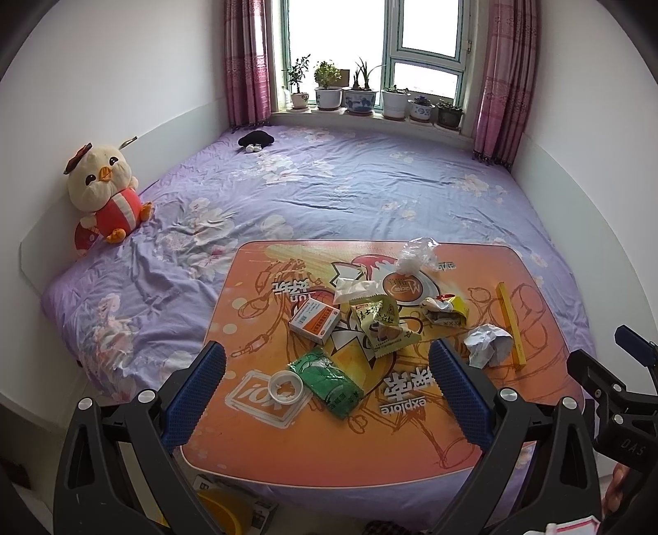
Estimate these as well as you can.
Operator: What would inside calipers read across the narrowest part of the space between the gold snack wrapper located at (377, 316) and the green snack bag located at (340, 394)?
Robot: About 1.6 inches
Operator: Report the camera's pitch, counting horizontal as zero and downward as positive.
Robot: About 44 degrees
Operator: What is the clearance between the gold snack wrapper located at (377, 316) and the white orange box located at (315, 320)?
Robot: About 0.7 inches
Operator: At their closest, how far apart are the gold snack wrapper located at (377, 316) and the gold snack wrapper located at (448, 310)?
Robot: About 1.5 inches
